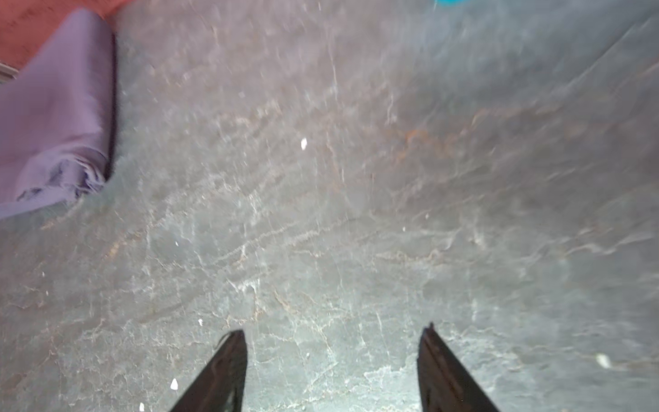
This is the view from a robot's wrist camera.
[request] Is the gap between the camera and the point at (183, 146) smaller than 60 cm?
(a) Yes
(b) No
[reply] (a)
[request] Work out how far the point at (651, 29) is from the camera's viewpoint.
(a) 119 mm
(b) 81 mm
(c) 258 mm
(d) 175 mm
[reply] (d)
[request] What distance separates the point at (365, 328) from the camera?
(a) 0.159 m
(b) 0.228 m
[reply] (b)
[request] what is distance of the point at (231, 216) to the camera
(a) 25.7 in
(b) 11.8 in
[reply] (b)
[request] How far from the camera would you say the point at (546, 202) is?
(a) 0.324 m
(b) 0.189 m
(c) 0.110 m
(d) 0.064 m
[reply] (b)
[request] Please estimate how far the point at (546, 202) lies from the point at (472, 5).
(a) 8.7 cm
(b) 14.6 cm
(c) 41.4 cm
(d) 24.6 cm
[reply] (b)
